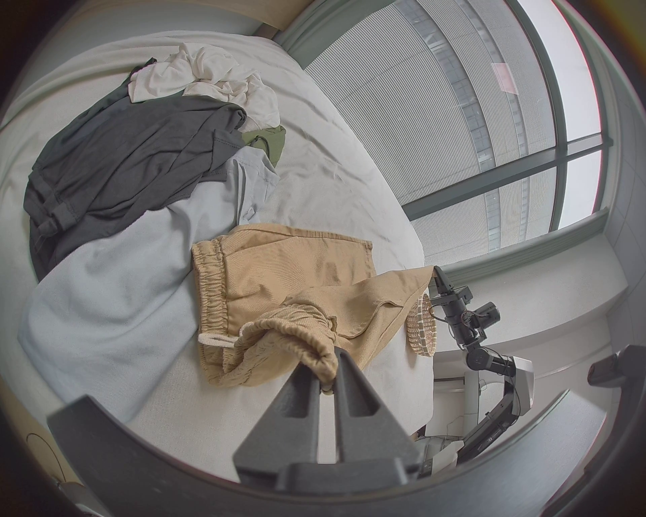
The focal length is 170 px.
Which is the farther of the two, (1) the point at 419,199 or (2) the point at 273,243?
(1) the point at 419,199

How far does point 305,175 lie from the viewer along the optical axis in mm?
387

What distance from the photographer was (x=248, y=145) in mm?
248

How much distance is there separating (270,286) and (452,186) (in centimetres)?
159.6

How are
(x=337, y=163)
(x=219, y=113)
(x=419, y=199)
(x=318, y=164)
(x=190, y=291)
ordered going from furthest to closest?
1. (x=419, y=199)
2. (x=337, y=163)
3. (x=318, y=164)
4. (x=219, y=113)
5. (x=190, y=291)

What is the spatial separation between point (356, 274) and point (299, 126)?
444 mm

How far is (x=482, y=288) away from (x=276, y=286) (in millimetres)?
2225

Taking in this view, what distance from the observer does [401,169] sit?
1.16 metres

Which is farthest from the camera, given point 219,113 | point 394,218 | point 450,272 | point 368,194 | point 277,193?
point 450,272

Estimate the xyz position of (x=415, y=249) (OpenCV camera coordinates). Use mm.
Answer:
(655, -68, 1150)

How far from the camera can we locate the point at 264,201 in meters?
0.27

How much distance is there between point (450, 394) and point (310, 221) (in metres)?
2.67

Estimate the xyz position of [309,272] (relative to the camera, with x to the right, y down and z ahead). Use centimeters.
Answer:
(-2.4, 2.4, 30.4)

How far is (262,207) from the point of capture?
0.895 feet

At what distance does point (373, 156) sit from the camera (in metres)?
1.13

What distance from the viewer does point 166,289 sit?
0.431 ft

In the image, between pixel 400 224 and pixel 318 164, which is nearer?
pixel 318 164

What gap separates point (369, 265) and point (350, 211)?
0.17 m

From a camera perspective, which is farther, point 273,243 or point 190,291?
point 273,243

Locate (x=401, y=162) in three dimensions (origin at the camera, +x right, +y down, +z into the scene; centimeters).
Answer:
(57.8, -71.5, 111.7)

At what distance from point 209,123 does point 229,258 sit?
7.80 inches

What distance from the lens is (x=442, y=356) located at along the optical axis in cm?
171.8

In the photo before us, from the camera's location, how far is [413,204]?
1.37 m
